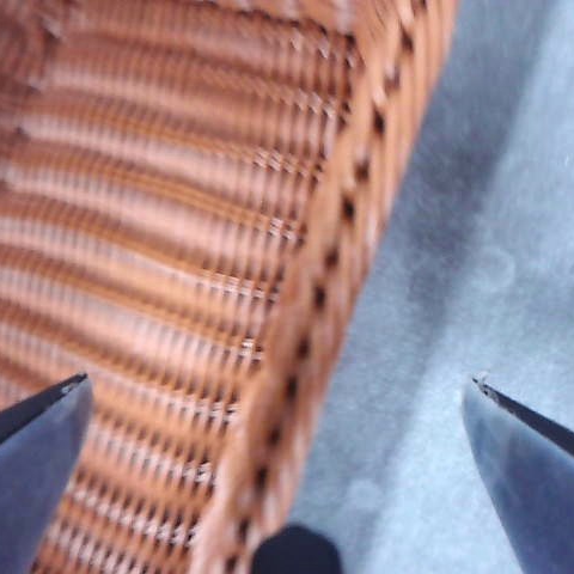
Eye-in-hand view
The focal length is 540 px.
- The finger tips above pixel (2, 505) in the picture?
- Yep.
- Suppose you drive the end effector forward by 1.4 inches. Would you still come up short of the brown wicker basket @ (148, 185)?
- Yep.
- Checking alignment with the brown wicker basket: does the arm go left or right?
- Left.
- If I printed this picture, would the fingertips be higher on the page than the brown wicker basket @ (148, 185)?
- Nope.
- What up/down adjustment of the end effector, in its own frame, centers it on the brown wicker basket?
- Up: 1.3 inches.
